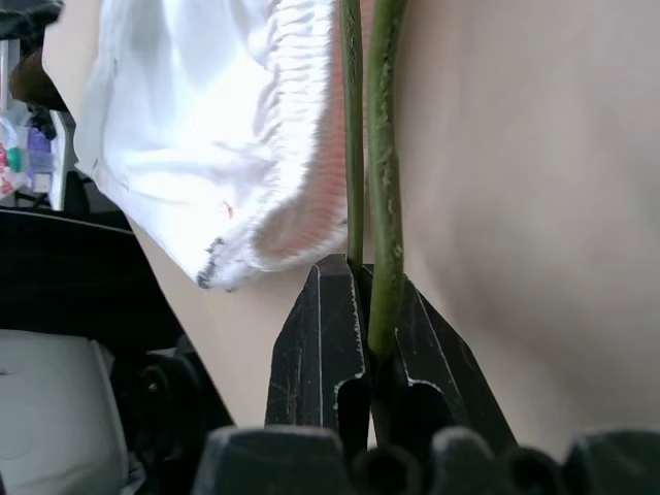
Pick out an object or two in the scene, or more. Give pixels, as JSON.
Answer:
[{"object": "wire", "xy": [385, 206]}]

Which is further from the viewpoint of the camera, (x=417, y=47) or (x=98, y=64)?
(x=98, y=64)

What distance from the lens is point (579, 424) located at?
0.098 metres

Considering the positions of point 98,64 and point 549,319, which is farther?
point 98,64

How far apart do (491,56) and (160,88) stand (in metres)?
0.212

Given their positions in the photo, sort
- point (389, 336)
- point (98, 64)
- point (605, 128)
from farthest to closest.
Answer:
point (98, 64) → point (605, 128) → point (389, 336)

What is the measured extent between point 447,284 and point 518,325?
23 mm

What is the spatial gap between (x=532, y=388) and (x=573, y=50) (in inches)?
3.33

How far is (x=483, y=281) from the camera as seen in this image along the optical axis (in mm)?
113

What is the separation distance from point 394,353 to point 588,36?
0.089 meters

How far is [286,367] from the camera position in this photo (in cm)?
6.2

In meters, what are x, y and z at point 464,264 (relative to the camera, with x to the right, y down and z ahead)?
(0.040, 0.005, 0.117)

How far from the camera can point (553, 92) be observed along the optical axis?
10.0 centimetres

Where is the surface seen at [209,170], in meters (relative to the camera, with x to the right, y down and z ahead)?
(-0.058, -0.038, 0.203)

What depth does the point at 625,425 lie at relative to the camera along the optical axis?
0.092 m

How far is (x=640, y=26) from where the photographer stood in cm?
8.7

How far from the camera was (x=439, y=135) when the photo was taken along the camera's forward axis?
0.121 meters

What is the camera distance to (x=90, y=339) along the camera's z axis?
35.0 centimetres
